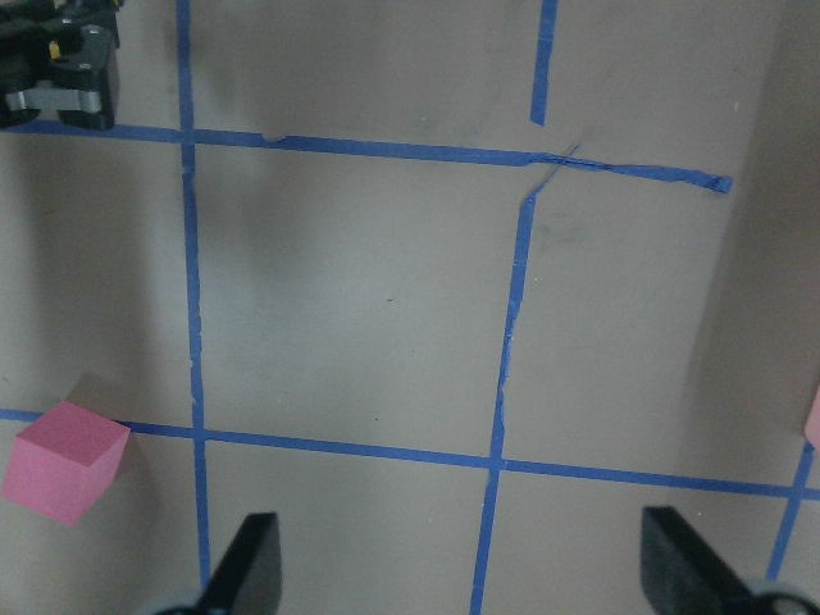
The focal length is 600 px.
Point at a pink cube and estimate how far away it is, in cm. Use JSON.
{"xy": [67, 455], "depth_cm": 43.4}
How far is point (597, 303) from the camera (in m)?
0.431
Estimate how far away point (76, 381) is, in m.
0.481
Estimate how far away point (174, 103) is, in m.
0.412
